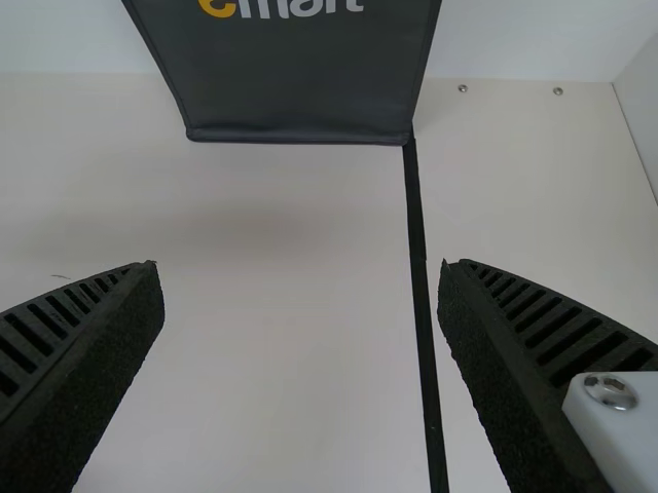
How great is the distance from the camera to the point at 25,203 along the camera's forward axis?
48.5 centimetres

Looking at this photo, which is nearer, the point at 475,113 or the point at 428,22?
the point at 428,22

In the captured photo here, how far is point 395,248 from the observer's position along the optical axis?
0.47 m

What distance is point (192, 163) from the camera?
1.691 ft

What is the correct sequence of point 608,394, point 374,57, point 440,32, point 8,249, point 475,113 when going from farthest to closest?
point 475,113
point 440,32
point 8,249
point 374,57
point 608,394

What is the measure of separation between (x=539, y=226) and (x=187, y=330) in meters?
0.42

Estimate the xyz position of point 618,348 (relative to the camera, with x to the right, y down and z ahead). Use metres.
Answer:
(0.053, 0.019, 0.073)

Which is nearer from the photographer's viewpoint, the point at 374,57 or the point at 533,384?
the point at 533,384

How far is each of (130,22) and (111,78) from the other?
0.326 feet

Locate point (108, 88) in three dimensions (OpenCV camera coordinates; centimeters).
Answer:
(-31.4, -22.3, 56.6)

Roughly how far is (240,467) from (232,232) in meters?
0.25

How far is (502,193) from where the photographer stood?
1.654ft

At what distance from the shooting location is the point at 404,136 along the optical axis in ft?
1.71

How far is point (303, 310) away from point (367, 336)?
73mm

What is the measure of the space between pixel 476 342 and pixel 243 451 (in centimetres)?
35.7

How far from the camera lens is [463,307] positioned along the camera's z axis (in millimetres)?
96

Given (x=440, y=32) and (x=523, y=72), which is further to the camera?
(x=523, y=72)

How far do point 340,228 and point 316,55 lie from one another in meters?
0.19

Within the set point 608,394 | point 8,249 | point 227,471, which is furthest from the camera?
point 8,249

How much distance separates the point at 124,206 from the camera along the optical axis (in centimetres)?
48.7

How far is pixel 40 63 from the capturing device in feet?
1.85

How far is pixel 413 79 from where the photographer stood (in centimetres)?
44.1

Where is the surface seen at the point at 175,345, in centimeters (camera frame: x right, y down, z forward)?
(-16.1, 10.4, 41.9)
